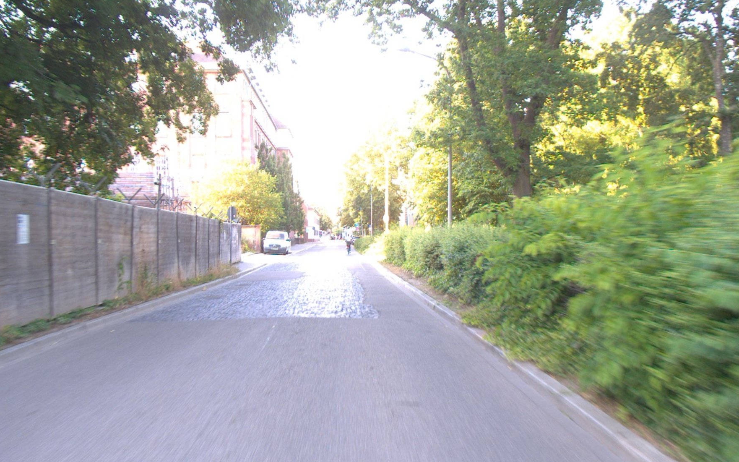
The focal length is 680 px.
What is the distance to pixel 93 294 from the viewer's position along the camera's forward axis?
13.2 meters

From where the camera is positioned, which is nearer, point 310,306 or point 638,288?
point 638,288

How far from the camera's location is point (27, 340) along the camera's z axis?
9947 mm

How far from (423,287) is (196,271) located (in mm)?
7847

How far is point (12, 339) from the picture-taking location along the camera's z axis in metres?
9.76

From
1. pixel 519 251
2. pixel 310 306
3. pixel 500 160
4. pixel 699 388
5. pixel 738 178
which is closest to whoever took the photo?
pixel 699 388

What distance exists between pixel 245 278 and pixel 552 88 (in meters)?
15.3

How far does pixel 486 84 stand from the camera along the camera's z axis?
24.7 meters

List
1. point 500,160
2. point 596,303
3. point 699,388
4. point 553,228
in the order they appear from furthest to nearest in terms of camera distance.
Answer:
point 500,160, point 553,228, point 596,303, point 699,388

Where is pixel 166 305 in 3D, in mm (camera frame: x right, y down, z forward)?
(-4994, 1751, 16637)

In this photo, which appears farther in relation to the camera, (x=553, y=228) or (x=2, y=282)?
(x=2, y=282)

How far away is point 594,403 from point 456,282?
10457 mm

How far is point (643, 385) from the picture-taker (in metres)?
5.10

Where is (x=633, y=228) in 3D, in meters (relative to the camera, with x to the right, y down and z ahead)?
(2.14, -0.02, 5.49)

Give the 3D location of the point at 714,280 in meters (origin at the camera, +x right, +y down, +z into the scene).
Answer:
(1.96, 0.27, 3.85)

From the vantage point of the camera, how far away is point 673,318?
4803 mm

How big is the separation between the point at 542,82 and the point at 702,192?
62.5 feet

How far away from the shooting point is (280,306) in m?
15.9

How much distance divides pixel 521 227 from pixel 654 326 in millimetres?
4911

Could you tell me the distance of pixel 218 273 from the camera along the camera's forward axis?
26233mm

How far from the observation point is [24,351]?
952 cm

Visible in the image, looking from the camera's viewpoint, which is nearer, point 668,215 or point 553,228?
point 668,215

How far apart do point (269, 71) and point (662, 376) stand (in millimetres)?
9945
